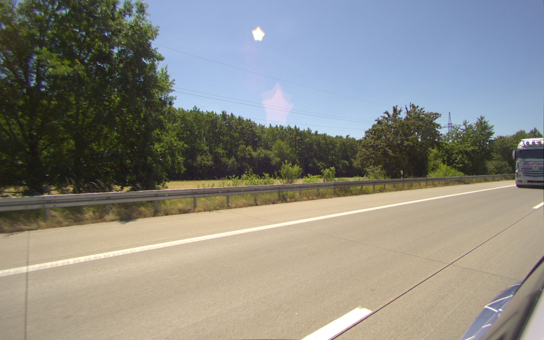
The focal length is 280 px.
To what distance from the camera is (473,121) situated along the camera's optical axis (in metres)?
43.8

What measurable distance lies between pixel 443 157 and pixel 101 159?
4501 cm

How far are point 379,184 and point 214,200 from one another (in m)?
12.1

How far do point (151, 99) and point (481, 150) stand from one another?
164 ft

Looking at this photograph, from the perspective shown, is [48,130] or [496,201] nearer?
[496,201]

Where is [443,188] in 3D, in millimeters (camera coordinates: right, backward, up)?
(12103, -19407, -1424)

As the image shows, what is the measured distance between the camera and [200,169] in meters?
71.3

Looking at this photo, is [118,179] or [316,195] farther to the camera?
[316,195]

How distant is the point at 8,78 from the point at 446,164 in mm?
45167

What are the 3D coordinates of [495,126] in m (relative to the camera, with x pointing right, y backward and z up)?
(34.68, -42.93, 5.85)

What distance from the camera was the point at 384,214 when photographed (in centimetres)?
865

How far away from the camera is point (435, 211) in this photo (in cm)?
920

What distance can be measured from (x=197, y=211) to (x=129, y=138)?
7.87 metres

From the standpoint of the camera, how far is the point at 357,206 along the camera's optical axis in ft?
33.9

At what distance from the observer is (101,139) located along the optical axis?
1588 cm

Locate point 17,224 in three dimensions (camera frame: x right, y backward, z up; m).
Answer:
(-5.85, -6.56, -1.30)

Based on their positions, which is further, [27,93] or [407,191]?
[407,191]

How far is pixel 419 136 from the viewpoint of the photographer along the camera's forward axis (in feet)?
96.0

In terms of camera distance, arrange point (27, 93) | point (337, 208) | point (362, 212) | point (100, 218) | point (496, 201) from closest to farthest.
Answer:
point (100, 218) → point (362, 212) → point (337, 208) → point (27, 93) → point (496, 201)

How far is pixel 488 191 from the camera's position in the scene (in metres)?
16.6

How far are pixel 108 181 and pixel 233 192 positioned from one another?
5524 millimetres

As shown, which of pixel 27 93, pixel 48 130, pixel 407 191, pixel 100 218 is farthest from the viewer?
pixel 407 191

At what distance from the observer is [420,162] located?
99.0 ft
